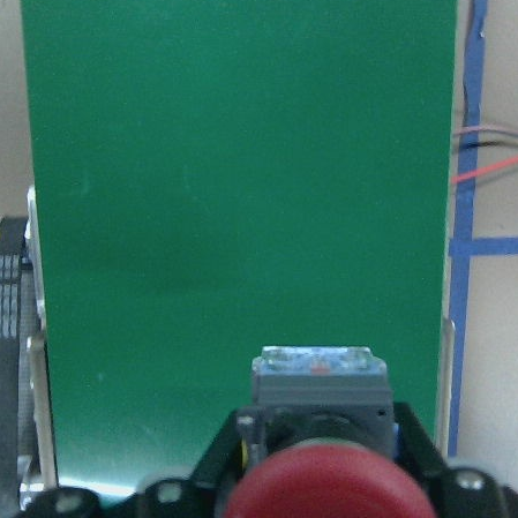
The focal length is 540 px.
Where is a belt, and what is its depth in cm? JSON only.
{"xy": [240, 171], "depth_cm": 19.1}
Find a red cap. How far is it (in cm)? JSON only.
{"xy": [321, 493], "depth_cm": 10.8}
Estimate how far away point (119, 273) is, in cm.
19.3
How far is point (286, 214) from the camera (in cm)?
19.5
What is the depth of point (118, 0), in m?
0.177
